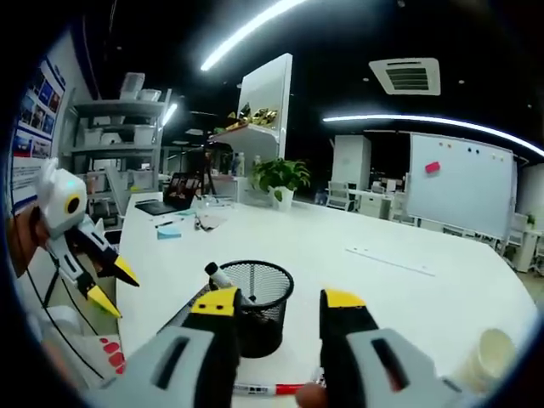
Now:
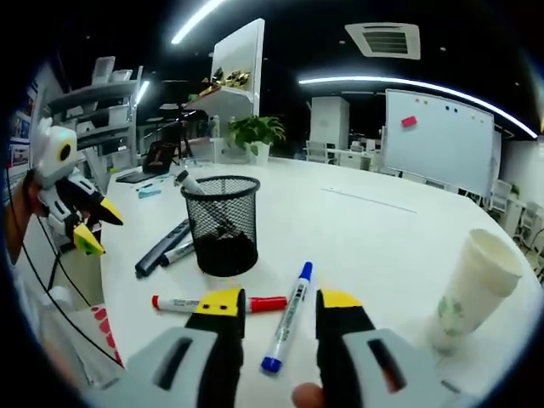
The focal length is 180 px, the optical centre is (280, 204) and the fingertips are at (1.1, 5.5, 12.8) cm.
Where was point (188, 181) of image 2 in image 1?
[217, 275]
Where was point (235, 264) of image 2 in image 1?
[257, 347]
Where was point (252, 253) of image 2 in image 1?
[277, 338]
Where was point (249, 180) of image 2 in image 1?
[280, 270]
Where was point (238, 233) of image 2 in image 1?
[265, 321]
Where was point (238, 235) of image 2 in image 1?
[265, 323]
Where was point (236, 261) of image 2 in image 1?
[258, 344]
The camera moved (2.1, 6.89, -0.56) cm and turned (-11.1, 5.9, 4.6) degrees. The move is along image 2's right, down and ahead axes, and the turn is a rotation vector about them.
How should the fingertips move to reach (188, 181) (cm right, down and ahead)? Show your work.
Same point in image 1: (217, 275)
Lens distortion: too large to triangulate
Depth ≈ 17.0 cm
Right of the camera ≈ -9.6 cm
Down from the camera ≈ -2.4 cm
Offset = (right, down, depth) - fingertips = (-9.6, -2.4, 17.0) - (1.1, 5.5, 12.8) = (-10.7, -7.9, 4.2) cm
Between the fingers? no
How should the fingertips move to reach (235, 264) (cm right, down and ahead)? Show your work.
Same point in image 1: (257, 347)
Lens distortion: too large to triangulate
Depth ≈ 18.6 cm
Right of the camera ≈ -4.9 cm
Down from the camera ≈ 6.7 cm
Offset = (right, down, depth) - fingertips = (-4.9, 6.7, 18.6) - (1.1, 5.5, 12.8) = (-6.0, 1.2, 5.8) cm
Between the fingers? no
